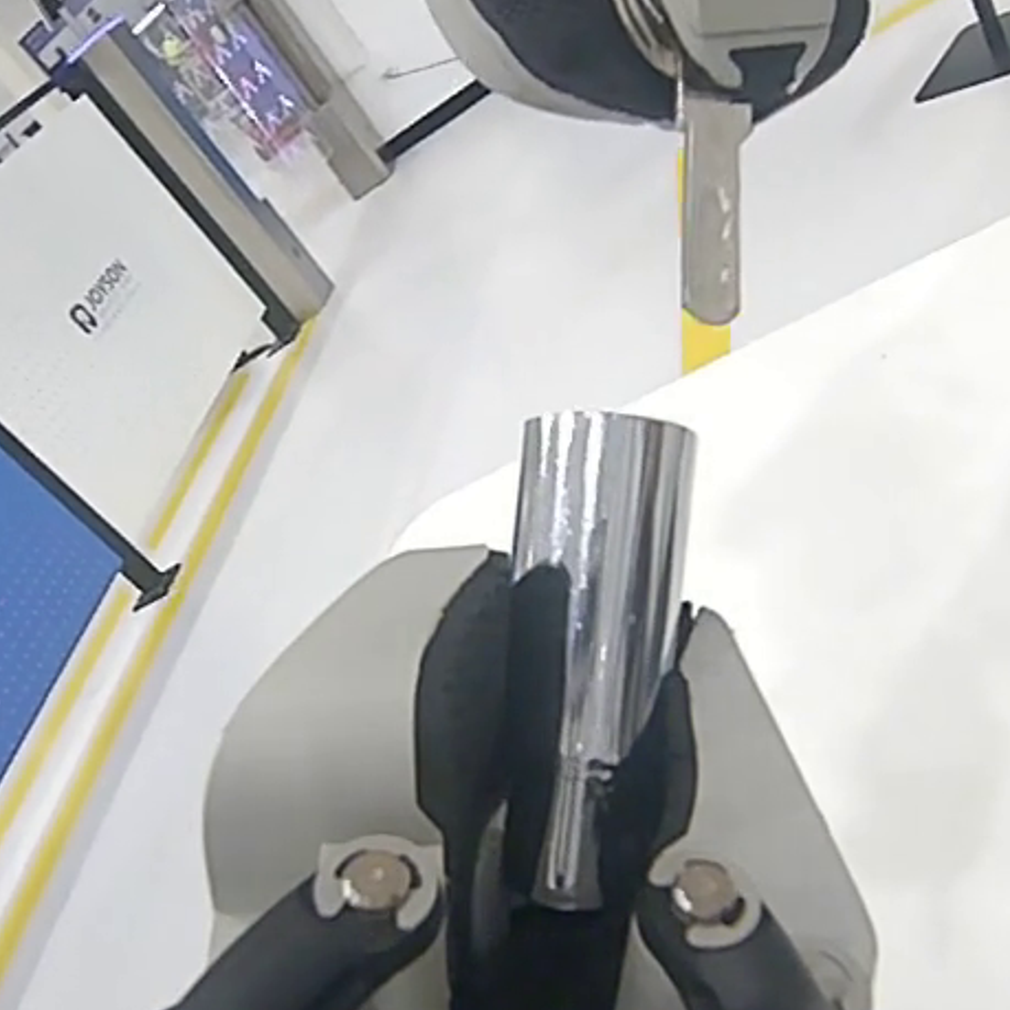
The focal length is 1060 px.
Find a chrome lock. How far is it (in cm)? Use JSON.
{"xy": [601, 544], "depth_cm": 10.6}
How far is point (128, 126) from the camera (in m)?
3.692
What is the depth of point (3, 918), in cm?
226.8
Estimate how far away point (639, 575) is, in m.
0.107
